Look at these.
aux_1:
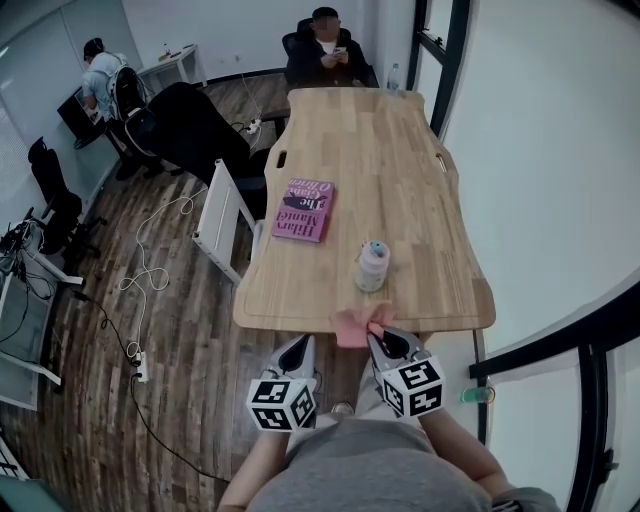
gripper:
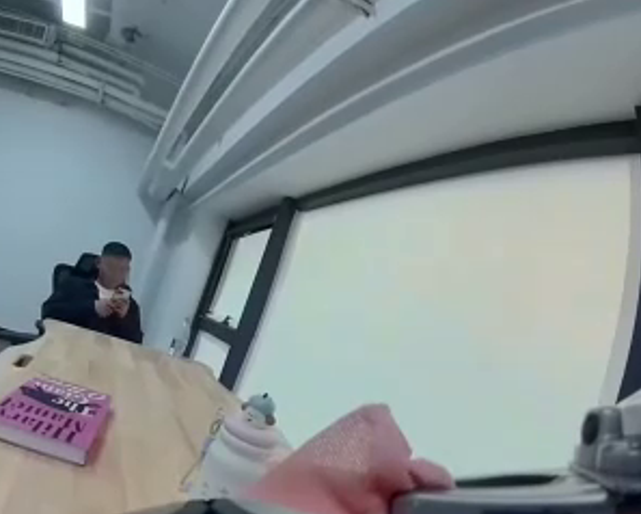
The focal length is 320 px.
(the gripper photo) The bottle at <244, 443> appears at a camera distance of 0.28m.
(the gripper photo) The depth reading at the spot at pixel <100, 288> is 1.48m.
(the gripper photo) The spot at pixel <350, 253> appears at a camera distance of 1.50m.
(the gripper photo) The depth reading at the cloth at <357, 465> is 0.16m.
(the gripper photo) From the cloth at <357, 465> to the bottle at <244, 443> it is 0.18m.
